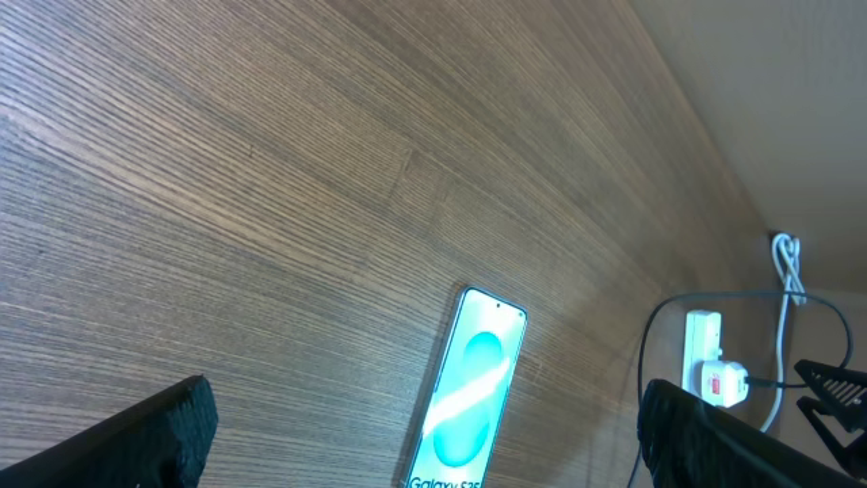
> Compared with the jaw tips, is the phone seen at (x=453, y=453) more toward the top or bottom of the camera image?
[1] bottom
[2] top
1
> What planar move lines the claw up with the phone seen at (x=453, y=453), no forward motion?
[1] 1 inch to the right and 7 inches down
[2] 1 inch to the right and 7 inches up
1
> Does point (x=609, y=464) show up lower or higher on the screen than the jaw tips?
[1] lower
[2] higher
1
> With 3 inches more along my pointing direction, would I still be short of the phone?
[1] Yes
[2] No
1
